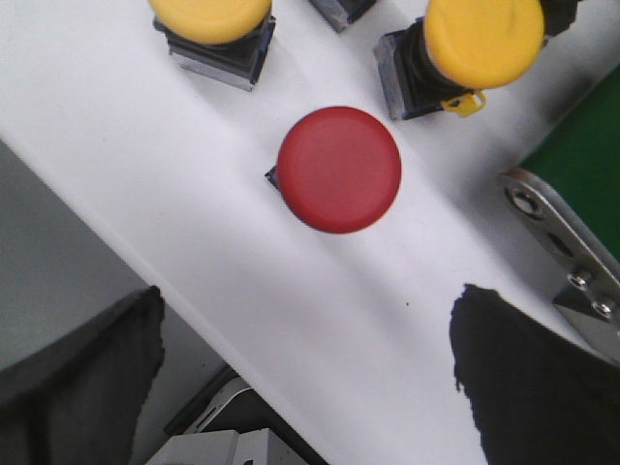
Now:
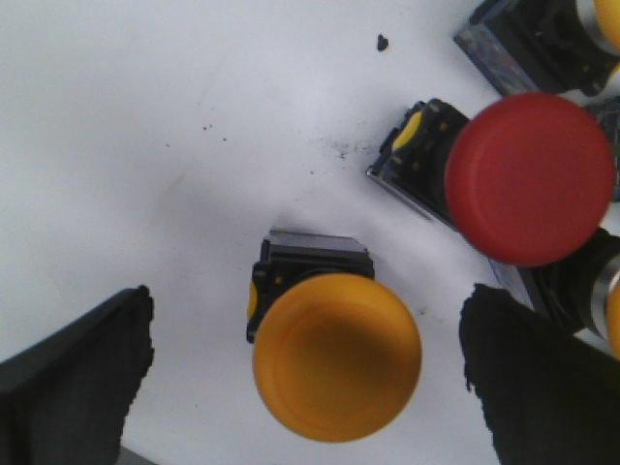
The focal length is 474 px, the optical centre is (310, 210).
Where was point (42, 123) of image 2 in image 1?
out of view
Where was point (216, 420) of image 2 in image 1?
[119, 158]
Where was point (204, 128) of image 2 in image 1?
out of view
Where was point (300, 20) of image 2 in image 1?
out of view
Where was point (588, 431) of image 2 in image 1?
on the gripper
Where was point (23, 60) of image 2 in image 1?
out of view
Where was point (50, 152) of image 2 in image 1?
out of view
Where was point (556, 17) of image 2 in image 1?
out of view
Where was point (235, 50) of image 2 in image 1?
out of view
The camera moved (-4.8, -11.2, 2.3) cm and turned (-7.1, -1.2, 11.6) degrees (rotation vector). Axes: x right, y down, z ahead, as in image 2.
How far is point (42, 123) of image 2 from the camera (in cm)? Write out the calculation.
In image 1: out of view, so can't triangulate
Depth ≈ 16.3 cm
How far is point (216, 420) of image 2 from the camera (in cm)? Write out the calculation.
In image 1: (119, 158)
Lens distortion: small
Corrected for the turn = (119, 158) rotated by (7.1, 1.2, -11.6) degrees = (115, 138)
Disparity in y = 138 - 420 = -282 px
Pixels from centre = 138 - 210 = -72 px
Depth = (focal length × move down - pixels from centre × move ahead) / disparity = (474 × (-11.2) - (-72) × 2.3) / (-282) = (-5308.8 - (-165.6)) / (-282) = -5143.2 / (-282) = 18.2 cm
